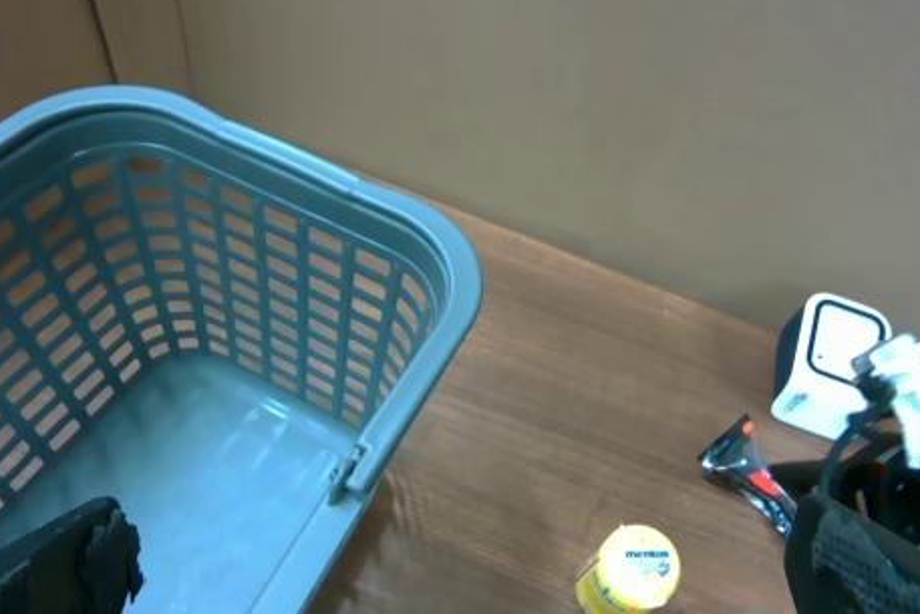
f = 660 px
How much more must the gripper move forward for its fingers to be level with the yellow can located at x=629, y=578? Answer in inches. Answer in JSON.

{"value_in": 10.1}

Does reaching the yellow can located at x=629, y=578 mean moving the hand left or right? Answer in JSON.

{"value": "right"}

